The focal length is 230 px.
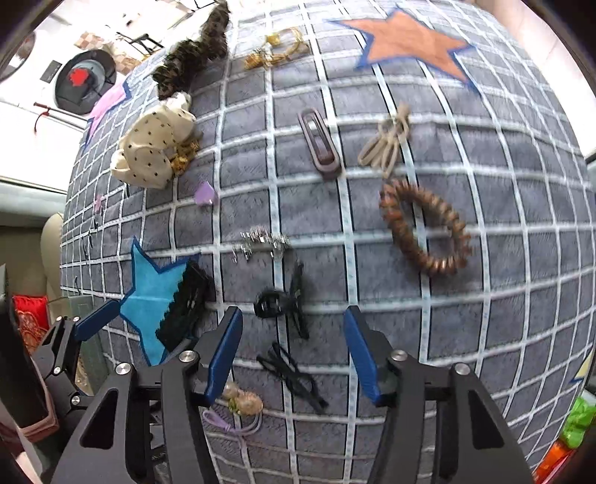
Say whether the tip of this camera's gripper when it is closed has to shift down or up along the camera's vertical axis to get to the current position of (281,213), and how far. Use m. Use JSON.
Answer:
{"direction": "up", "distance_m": 0.062}

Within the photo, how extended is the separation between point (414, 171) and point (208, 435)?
26.1cm

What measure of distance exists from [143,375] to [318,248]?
0.110m

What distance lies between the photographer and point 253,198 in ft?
0.477

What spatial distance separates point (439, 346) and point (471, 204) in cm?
8.8

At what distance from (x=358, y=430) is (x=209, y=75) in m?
0.333

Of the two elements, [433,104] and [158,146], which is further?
[158,146]

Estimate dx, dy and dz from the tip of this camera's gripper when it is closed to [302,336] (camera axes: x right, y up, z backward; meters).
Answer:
(0.005, -0.013, -0.002)

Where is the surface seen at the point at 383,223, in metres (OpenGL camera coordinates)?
(0.052, 0.017, -0.122)

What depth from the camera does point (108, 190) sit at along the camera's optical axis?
8.04 inches

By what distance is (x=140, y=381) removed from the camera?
0.204 feet

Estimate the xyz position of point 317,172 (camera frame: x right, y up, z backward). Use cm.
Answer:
(1.6, 5.0, -13.5)

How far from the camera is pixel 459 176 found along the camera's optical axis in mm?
109

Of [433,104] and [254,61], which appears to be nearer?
[433,104]

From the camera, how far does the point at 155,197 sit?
0.174 meters

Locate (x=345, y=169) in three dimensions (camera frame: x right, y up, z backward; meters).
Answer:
(0.033, 0.051, -0.130)

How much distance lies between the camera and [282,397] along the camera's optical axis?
0.134 metres

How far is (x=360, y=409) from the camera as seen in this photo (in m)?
0.118

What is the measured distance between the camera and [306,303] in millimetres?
133

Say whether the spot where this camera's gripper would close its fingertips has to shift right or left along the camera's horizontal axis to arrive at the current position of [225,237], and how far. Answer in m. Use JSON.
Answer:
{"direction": "left", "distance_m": 0.046}

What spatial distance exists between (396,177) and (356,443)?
0.590 feet

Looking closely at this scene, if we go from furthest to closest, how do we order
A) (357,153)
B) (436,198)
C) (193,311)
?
1. (193,311)
2. (357,153)
3. (436,198)

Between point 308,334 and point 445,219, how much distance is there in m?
0.101

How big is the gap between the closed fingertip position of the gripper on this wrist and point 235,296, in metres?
0.042

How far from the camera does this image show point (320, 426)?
0.124 meters

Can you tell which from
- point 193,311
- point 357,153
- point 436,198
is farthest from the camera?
point 193,311
